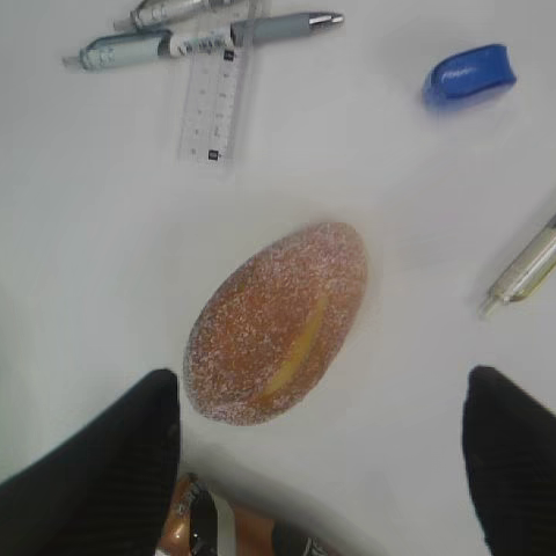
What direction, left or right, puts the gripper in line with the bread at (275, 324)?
left

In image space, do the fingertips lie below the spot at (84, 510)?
no

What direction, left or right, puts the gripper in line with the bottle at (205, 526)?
left

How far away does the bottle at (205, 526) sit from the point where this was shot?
approx. 273 millimetres

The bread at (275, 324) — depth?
approx. 239 millimetres

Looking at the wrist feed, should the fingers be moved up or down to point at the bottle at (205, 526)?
down

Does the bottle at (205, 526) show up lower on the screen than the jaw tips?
yes

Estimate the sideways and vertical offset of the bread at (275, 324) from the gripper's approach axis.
left 18 millimetres, down 39 millimetres

